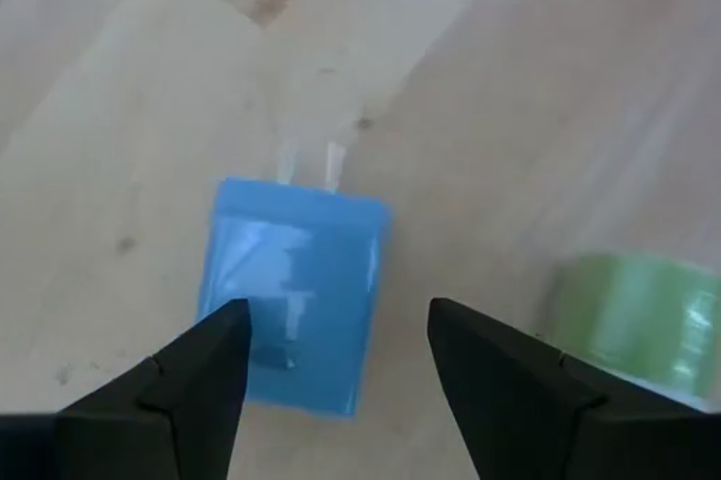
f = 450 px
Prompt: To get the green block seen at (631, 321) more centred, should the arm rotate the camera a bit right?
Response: yes

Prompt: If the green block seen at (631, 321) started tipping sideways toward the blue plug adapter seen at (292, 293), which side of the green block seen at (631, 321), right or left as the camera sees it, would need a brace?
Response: left

